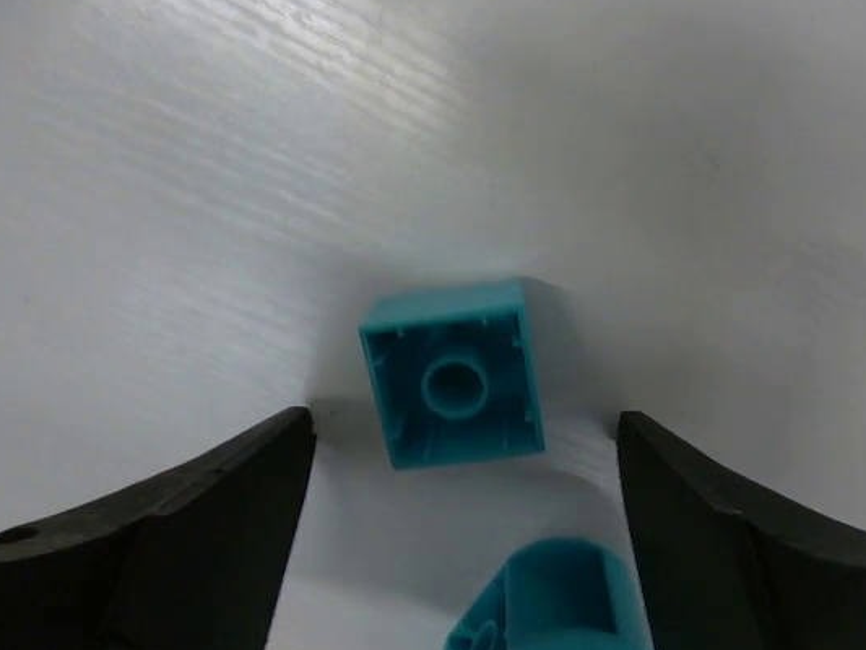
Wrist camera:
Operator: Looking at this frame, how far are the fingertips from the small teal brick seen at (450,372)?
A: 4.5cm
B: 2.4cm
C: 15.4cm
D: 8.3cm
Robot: B: 2.4cm
